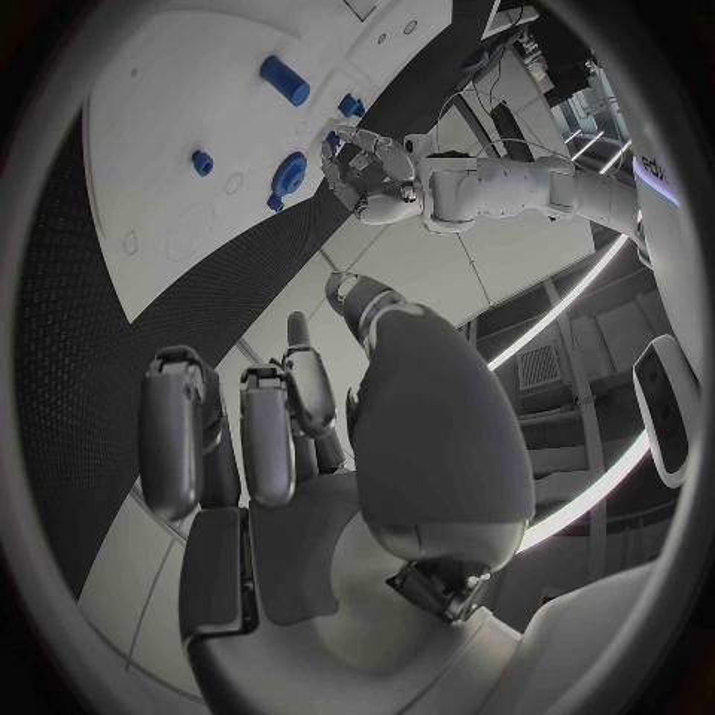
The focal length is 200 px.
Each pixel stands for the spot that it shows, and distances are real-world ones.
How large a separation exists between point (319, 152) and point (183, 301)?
29.9cm

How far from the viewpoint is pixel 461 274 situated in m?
1.16

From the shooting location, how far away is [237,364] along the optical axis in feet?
3.95

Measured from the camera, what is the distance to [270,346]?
1.25 meters

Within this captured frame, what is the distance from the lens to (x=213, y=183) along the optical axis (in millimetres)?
142

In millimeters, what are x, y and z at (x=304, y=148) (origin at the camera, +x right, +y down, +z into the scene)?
(-69, -239, 223)

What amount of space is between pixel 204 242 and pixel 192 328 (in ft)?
0.75

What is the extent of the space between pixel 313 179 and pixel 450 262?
1.10m

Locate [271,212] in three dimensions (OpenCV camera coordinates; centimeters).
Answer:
(-14.3, -20.3, 30.1)

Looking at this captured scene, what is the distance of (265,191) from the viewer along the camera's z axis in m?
0.24

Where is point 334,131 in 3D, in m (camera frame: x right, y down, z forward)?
(-0.028, -0.265, 0.224)

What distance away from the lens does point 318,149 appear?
0.26 metres

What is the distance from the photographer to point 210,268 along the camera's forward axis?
10.90 inches

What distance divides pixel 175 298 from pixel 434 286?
127.6cm

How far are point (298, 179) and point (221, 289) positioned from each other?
0.838ft

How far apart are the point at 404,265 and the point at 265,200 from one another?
103.7 centimetres

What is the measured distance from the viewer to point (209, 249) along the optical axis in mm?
220

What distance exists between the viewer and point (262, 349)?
1.27 m
